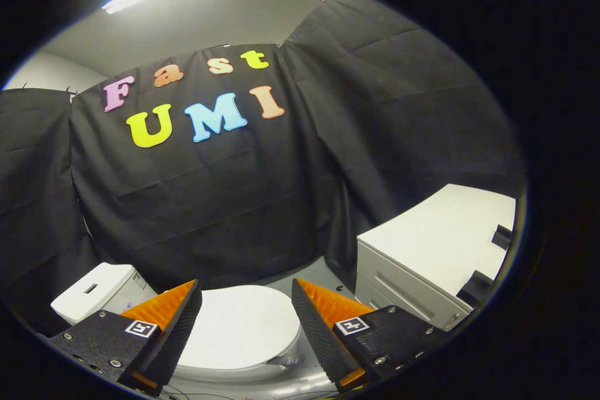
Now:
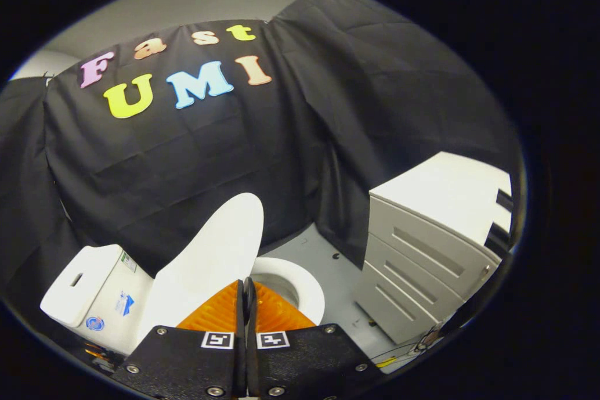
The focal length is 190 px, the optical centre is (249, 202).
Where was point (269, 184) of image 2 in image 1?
[280, 219]
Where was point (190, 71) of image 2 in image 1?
[206, 103]
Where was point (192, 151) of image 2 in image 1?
[208, 184]
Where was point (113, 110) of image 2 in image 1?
[135, 138]
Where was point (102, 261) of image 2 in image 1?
[115, 276]
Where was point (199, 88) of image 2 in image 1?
[215, 122]
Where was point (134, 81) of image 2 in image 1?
[155, 110]
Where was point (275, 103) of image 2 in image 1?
[287, 136]
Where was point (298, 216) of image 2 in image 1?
[308, 250]
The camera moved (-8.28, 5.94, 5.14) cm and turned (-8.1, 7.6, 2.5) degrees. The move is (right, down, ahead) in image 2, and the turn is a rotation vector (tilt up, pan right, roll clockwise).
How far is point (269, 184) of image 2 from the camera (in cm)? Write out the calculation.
Match in image 1: (280, 219)
Lens distortion: small
Corrected for the turn = (280, 219) rotated by (8.1, -7.6, -2.5) degrees = (255, 191)
Disparity in x = 255 - 269 = -14 px
Pixels from centre = 255 - 249 = 6 px
Depth = (focal length × move right - pixels from centre × move ahead) / disparity = (190 × (-8.28) - 6 × 5.14) / (-14) = (-1573.2 - 30.84) / (-14) = -1604.04 / (-14) = 114.6 cm
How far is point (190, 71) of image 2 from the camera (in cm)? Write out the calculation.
Match in image 1: (206, 103)
Lens distortion: too large to triangulate
Depth ≈ 84.3 cm
